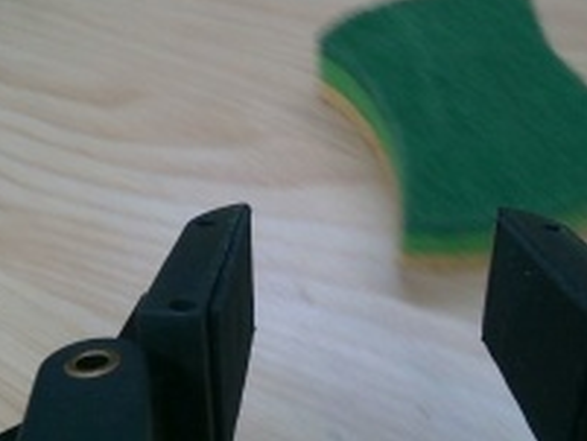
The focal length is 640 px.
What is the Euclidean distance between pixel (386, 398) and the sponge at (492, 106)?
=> 3.5 inches
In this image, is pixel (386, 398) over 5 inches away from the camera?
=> yes
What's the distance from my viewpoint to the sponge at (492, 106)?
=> 7.3 inches
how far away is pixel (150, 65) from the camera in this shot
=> 10.0 inches
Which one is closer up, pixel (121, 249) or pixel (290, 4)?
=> pixel (121, 249)
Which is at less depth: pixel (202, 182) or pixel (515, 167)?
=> pixel (515, 167)
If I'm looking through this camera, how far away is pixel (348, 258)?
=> 7.4 inches
